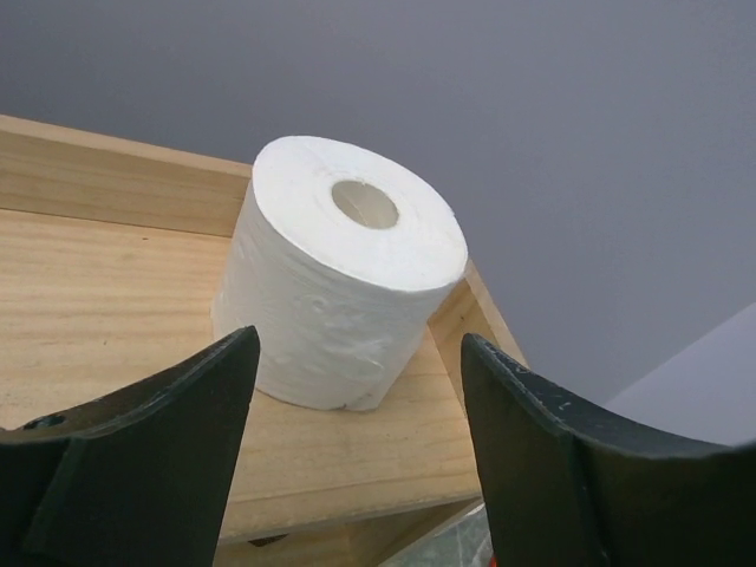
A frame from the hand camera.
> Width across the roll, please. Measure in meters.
Approximately 0.10 m.
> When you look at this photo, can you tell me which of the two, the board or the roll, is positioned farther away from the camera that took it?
That would be the board.
